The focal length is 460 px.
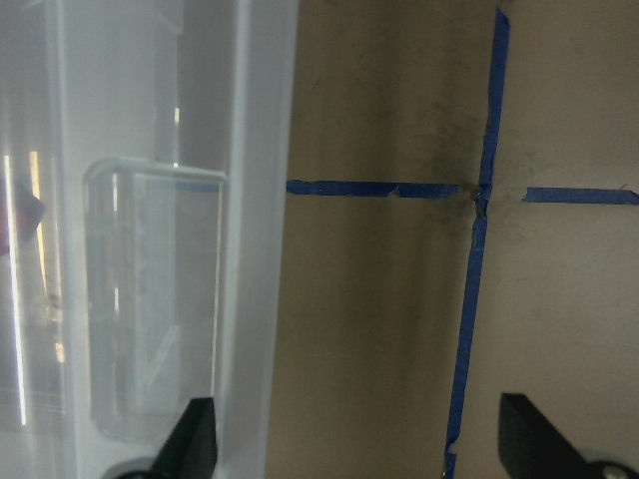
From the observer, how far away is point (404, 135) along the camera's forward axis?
0.992ft

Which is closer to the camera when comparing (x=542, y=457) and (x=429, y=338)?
(x=542, y=457)

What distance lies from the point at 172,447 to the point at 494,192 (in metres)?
0.263

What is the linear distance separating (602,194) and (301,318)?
22.5cm

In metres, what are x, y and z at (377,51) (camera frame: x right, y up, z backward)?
(0.033, 0.116, -0.290)

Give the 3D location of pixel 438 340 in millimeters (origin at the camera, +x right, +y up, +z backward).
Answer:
(83, -77, -338)

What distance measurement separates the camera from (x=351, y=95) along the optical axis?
0.296 metres

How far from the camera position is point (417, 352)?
13.38 inches

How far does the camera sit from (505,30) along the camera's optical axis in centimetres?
28.8

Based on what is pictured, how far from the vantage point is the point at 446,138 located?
0.303m

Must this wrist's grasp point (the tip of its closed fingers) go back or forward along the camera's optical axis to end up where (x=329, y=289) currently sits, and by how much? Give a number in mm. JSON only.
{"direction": "forward", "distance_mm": 167}

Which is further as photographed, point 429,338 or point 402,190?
point 429,338

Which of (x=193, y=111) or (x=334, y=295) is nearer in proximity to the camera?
(x=193, y=111)

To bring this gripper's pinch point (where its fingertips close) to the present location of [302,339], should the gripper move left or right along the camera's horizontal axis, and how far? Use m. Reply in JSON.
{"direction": "left", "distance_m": 0.028}

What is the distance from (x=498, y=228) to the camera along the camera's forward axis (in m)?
0.319

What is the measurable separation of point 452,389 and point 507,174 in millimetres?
164

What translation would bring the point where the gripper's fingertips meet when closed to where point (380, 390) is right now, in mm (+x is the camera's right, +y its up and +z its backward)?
(31, -56, -187)

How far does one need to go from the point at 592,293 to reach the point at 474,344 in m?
0.092

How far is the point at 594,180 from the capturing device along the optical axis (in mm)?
312

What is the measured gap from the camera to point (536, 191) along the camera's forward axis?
0.313 meters

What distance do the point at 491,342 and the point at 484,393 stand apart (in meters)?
0.042

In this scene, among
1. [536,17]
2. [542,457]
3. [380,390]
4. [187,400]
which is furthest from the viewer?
[380,390]

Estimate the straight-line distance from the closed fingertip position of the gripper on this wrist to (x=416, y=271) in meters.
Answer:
0.177

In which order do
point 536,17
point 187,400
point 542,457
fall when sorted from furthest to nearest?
point 187,400
point 536,17
point 542,457

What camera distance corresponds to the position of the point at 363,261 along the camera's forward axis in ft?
1.057

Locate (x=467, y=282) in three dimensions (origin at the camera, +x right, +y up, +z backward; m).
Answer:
(0.101, -0.033, -0.328)

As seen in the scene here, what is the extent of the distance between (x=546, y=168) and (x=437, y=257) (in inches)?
3.69
